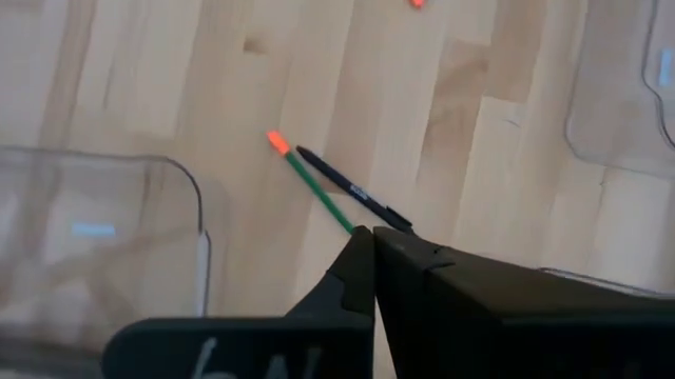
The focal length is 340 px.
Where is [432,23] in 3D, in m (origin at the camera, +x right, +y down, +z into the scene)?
(0.094, -0.162, 0.338)

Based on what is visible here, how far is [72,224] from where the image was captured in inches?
12.43

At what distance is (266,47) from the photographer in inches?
12.93

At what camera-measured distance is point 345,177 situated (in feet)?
1.084

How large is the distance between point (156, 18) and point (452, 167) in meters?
0.315

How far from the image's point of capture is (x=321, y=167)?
1.069ft

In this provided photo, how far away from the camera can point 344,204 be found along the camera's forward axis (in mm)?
331

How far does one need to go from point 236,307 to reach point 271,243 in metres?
0.068

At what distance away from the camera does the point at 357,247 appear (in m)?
0.091

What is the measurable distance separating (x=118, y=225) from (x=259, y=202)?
0.430 ft

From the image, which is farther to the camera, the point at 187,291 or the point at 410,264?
the point at 187,291

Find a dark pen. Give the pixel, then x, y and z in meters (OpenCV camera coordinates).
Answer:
[353,190], at (0.016, 0.001, 0.327)

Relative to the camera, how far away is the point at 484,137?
1.117 ft

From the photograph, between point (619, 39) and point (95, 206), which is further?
point (619, 39)

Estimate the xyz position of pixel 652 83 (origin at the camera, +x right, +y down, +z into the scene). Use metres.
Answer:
(0.321, -0.107, 0.351)

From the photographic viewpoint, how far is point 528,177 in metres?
0.343

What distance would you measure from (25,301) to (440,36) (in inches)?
18.10

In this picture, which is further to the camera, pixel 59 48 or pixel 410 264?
pixel 59 48
